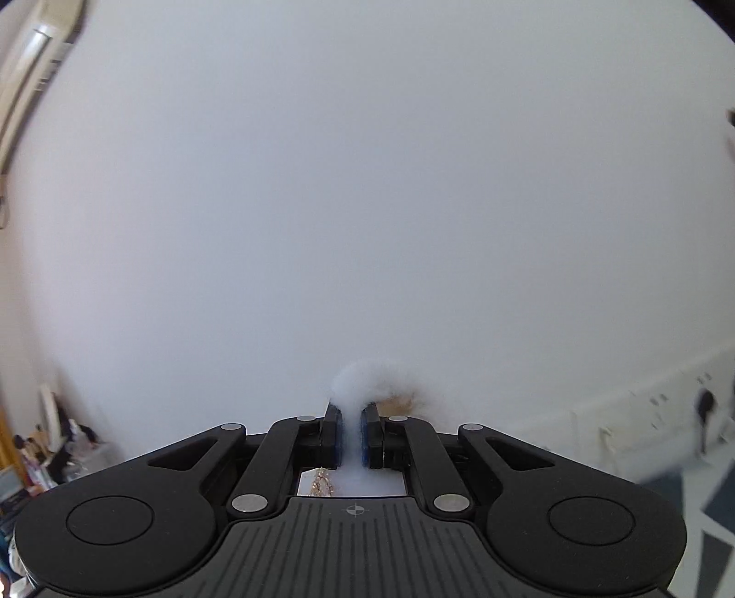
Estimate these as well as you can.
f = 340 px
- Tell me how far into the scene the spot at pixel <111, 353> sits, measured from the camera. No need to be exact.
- 62 cm
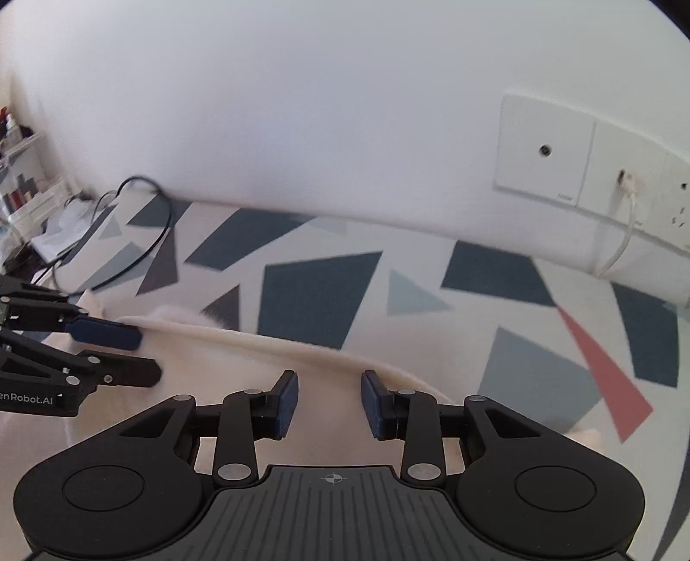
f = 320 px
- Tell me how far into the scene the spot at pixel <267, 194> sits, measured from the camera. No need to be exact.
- 37 cm
